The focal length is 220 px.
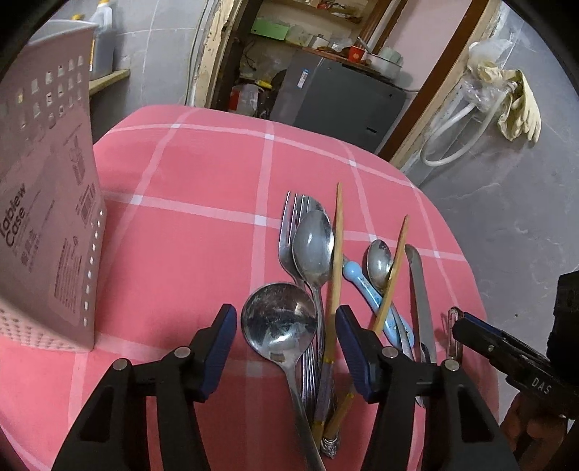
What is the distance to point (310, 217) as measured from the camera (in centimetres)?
16.5

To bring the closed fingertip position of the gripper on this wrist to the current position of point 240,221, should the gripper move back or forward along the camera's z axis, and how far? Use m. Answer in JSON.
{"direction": "forward", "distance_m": 0.029}

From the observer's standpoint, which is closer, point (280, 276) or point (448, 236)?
point (280, 276)

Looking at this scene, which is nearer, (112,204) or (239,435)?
(239,435)

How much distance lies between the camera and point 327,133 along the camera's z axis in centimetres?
93.3

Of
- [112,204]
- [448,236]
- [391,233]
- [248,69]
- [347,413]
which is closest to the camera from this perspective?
[347,413]

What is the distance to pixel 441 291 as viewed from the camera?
18.2 cm

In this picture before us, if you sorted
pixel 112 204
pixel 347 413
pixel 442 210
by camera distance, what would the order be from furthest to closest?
1. pixel 442 210
2. pixel 112 204
3. pixel 347 413

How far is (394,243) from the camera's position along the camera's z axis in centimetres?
19.7

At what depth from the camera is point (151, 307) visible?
0.107 metres

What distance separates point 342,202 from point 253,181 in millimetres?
82

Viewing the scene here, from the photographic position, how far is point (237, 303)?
0.416ft

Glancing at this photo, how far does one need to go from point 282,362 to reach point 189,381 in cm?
5.9

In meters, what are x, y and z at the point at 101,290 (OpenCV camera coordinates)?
(-0.110, 0.022, 0.098)

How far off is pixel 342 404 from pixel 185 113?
31.2cm

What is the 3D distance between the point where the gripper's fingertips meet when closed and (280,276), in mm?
26

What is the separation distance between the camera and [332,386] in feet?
0.371

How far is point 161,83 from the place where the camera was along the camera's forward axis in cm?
39.3

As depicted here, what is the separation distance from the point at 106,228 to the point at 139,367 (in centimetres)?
10.9

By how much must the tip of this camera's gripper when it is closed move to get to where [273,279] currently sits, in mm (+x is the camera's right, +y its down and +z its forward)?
(-8, -17, 14)

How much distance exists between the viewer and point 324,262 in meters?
0.152

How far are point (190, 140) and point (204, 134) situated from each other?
18mm

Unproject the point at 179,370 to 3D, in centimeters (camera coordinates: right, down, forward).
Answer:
(-3.8, 4.1, 6.4)

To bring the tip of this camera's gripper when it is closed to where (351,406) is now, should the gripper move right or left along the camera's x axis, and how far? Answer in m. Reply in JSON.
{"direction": "right", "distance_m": 0.040}

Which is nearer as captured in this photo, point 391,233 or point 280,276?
point 280,276

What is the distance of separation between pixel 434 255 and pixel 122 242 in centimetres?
29.1

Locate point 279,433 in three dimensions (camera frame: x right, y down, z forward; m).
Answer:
(-0.003, 0.096, 0.090)
